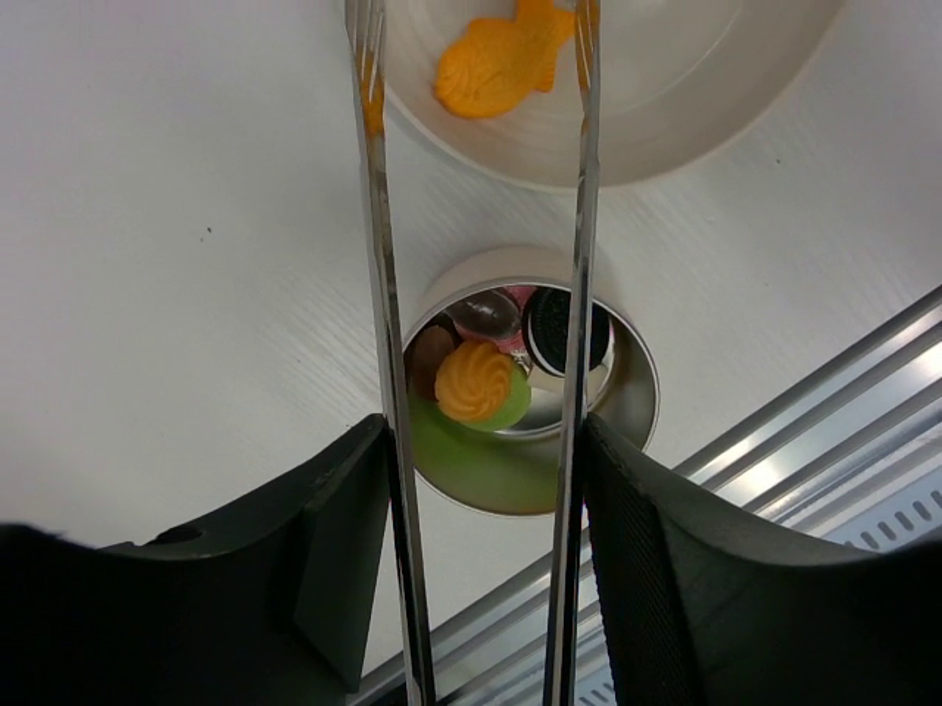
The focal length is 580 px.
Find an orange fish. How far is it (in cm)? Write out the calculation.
Pixel: (502, 59)
Edges: (436, 92), (572, 26)
Size in the image = √((572 − 436)² + (92 − 26)²) = 151 px
True size ≈ 6.1 cm
Distance = focal length × true size ÷ size in the image = 580 × 6.1 ÷ 151 = 23.4 cm
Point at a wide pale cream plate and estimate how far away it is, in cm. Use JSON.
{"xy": [695, 69], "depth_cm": 24.2}
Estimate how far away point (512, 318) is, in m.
0.263
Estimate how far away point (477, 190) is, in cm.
27.1
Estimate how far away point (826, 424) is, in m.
0.315
